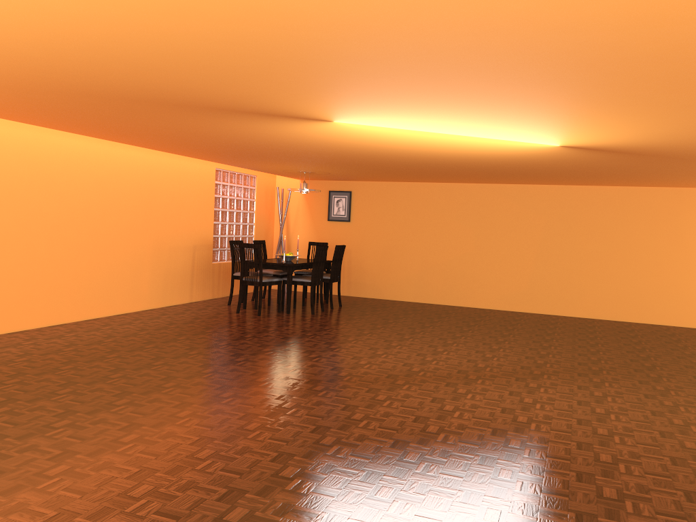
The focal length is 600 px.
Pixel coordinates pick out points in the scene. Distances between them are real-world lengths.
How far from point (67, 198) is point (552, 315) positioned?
592 cm

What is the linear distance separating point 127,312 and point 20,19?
472cm

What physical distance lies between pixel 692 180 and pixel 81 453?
6.45 m

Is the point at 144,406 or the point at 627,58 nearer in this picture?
the point at 627,58

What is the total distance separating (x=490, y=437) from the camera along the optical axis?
3090 mm

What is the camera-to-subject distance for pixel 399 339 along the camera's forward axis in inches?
224

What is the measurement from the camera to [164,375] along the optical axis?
399cm

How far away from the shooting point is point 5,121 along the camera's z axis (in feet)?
16.3

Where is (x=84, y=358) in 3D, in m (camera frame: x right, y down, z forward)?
(-1.90, 0.70, 4.35)

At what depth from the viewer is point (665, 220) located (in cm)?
747

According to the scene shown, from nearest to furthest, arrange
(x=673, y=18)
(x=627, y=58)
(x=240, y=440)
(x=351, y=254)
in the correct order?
(x=673, y=18) < (x=627, y=58) < (x=240, y=440) < (x=351, y=254)

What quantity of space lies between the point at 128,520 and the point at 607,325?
6.52 metres

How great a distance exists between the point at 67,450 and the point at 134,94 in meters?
1.89

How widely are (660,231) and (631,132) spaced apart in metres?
4.29

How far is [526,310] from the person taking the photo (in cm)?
811

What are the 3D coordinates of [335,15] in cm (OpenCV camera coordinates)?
(-4, -78, 192)

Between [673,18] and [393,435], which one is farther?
[393,435]

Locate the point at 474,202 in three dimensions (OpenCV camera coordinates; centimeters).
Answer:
(175, -81, 830)

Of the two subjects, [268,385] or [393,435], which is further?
[268,385]

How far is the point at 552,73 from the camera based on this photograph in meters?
2.48

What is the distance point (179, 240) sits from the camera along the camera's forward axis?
23.7ft

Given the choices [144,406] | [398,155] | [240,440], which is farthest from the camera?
[398,155]

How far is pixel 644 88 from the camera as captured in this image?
8.71 ft
